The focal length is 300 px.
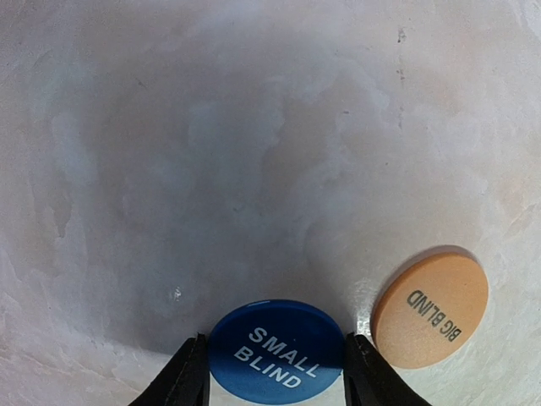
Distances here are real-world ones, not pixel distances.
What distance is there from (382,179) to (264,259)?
0.138 ft

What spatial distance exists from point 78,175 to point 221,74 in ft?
0.182

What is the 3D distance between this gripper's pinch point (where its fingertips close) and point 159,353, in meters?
0.043

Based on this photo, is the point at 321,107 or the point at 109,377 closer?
the point at 321,107

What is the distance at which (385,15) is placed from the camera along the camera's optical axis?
72 millimetres

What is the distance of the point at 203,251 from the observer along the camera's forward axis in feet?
0.287

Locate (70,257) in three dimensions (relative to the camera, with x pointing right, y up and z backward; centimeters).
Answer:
(-7.1, -1.9, -8.8)

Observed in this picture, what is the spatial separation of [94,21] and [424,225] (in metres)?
0.125

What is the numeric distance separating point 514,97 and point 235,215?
10.6cm

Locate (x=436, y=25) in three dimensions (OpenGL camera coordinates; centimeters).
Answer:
(5.2, 5.6, -7.2)

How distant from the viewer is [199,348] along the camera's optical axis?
0.087 meters

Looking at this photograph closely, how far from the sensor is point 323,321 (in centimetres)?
9.0

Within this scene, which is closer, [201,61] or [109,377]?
[201,61]

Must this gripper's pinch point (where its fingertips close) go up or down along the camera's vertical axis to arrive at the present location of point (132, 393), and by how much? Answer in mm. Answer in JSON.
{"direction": "down", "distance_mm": 32}

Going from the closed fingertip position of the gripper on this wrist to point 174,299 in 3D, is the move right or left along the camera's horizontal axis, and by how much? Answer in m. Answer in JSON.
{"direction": "left", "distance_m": 0.033}

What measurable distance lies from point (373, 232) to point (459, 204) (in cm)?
3.2

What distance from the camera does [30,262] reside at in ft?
0.291

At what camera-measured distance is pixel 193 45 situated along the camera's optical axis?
0.074 meters

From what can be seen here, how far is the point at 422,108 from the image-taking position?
0.079 m

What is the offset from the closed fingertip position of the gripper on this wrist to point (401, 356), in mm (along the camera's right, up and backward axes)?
(48, -8, -2)

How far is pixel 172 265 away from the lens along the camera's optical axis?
0.088m

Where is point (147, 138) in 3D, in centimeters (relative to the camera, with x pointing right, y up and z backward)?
(-3.6, 1.9, -8.0)

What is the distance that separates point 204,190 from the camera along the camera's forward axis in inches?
3.29

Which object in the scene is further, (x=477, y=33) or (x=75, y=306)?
(x=75, y=306)

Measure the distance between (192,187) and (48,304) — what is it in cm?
8.2
